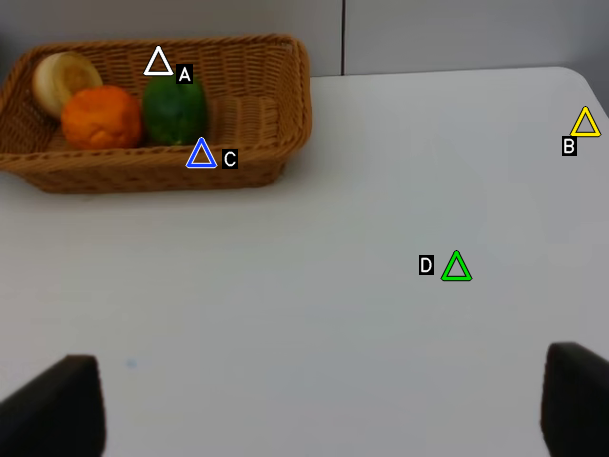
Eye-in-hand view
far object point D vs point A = point A
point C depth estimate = 48.6 cm
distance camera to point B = 60.7 cm
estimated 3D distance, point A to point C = 19.4 cm
